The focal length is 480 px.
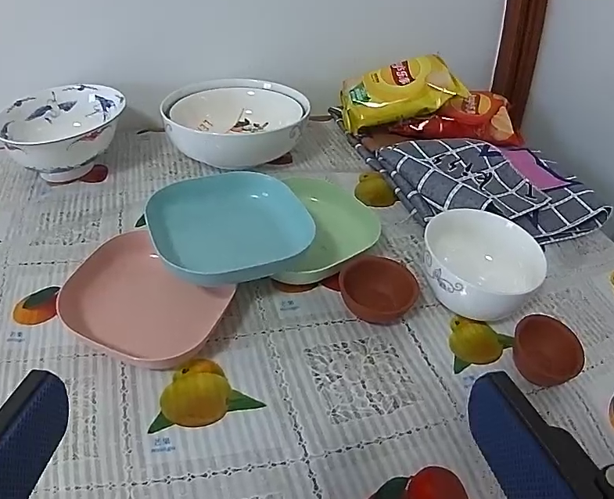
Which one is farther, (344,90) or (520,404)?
(344,90)

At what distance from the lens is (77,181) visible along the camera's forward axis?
558 mm

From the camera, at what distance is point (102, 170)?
58.6cm

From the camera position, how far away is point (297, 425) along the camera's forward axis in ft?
1.104

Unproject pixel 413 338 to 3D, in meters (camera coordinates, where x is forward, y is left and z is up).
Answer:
(0.415, -0.095, -0.078)

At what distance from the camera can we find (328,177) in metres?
0.598

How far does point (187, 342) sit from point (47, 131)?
16.50 inches

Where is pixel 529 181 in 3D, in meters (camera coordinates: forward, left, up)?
(0.583, -0.294, 0.087)

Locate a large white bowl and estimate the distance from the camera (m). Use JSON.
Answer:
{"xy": [234, 120], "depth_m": 0.677}

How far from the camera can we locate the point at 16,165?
1.897 feet

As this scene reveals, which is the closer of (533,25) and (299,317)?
(299,317)

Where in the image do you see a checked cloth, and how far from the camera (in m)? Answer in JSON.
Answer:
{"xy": [493, 179], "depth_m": 0.586}

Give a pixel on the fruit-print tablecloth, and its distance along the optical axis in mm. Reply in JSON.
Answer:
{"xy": [254, 477], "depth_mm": 300}

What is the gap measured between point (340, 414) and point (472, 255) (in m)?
0.221

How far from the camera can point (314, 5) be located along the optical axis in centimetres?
66.7

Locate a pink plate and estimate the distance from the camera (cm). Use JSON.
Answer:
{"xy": [140, 303], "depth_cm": 40.6}

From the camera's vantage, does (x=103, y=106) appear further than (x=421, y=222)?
Yes

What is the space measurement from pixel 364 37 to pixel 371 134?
0.576 feet

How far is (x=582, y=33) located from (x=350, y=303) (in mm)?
642

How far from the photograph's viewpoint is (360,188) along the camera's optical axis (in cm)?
58.7

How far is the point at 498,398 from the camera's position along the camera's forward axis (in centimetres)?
10.0

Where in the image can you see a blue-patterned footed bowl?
(58, 127)

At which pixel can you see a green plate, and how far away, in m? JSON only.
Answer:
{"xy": [335, 235], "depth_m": 0.512}
